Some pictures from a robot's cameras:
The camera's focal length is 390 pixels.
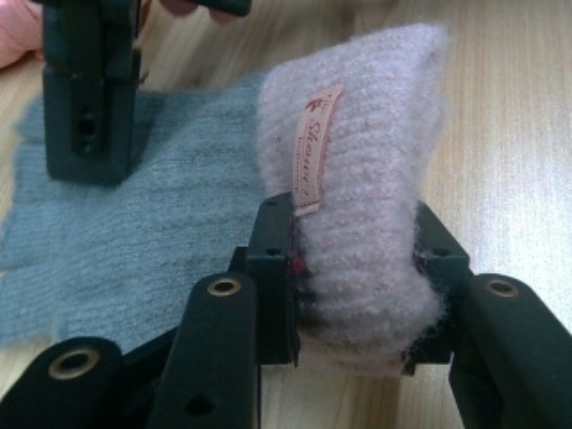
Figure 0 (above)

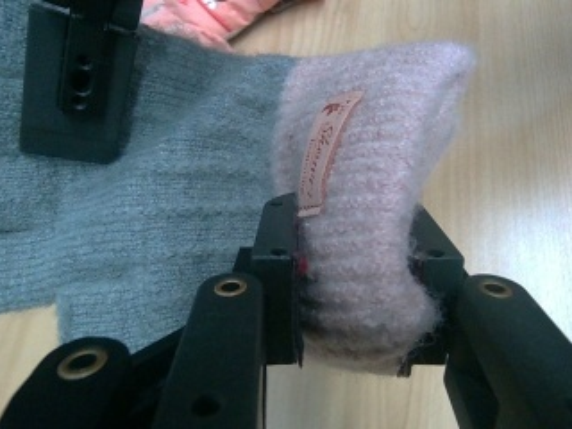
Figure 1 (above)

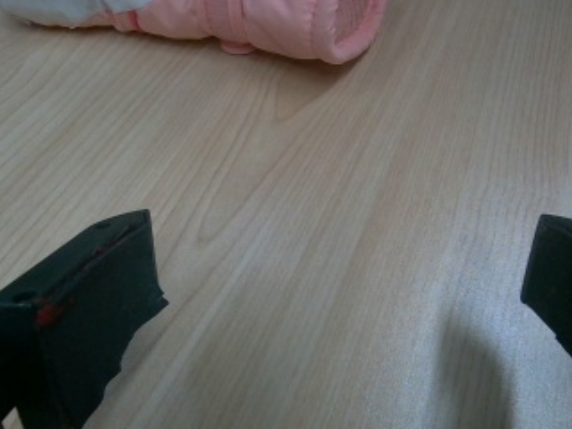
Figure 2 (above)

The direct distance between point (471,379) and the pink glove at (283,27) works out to 136mm.
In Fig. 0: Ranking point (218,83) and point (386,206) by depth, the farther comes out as point (218,83).
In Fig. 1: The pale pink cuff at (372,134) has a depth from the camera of 93mm.
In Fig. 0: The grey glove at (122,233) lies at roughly 128mm from the camera.
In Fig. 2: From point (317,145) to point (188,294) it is 71mm.
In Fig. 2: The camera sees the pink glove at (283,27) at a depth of 150mm.
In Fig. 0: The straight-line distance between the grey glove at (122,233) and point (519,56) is 156mm.
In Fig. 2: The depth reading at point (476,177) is 134mm.
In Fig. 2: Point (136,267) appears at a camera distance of 82mm.
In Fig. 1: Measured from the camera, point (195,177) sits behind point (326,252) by 46mm.
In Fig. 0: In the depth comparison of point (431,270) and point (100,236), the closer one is point (431,270).
